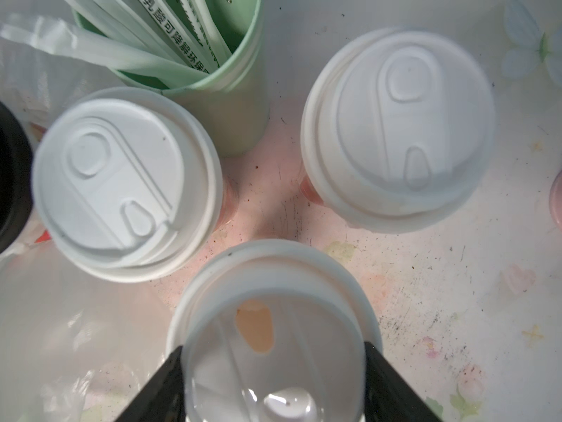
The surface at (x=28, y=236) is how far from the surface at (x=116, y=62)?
Around 0.101 m
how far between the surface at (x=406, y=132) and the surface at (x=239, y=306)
Around 0.095 m
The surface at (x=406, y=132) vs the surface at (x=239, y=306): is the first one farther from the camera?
Yes
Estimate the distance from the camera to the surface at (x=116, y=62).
Around 0.121 m
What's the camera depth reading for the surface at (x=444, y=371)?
Around 0.300 m
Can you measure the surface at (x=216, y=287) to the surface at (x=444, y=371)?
Around 0.349 m
